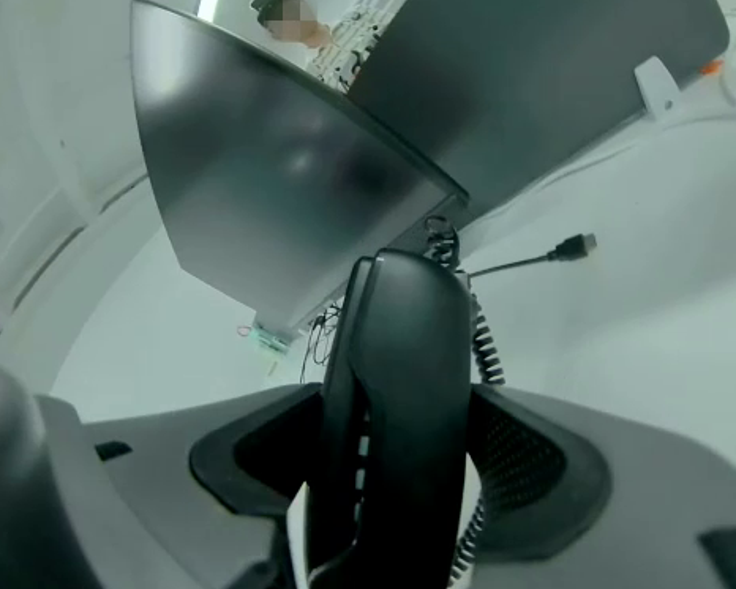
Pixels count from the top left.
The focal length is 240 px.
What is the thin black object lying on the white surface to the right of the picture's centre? It is a black cable with a plug on its end.
What distance is the point at pixel [277, 182] from the camera at? 23.0 centimetres
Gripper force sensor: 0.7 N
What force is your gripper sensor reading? 0.7 N
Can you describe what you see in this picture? A tilted wide-angle view shows a black device between grey gripper parts, with large dark grey panels, some cables on a white surface, and a person with a blurred face in the background.
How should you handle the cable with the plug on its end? Grip it gently by the plug rather than pulling on the wire.
